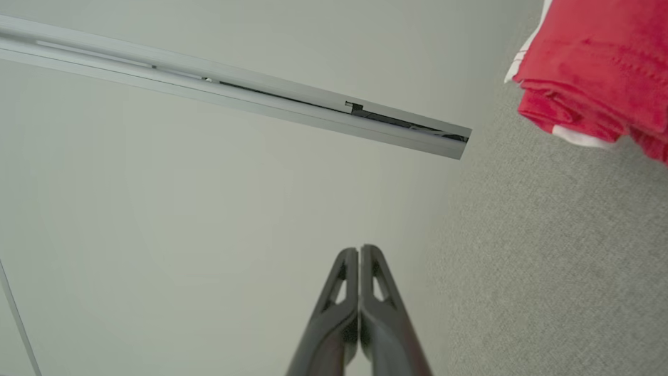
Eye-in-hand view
From where this photo was taken, how far away is the spot at x=493, y=231? Answer: 27.2 cm
From this vantage point, how far off is the spot at x=11, y=287? Answer: 86.8 cm
Between the spot at x=309, y=204 and the spot at x=271, y=34, what's the distance? Answer: 32.5 cm
What is the distance between the camera and the spot at x=154, y=42? Answer: 65.0 cm
I need to know if the spot at x=344, y=48 is closer than 39 cm to the camera. Answer: No
Are the camera and the spot at x=119, y=55 separated by more than 30 cm? Answer: Yes
How far back from the lens is the spot at x=309, y=204? Answer: 75.7 cm
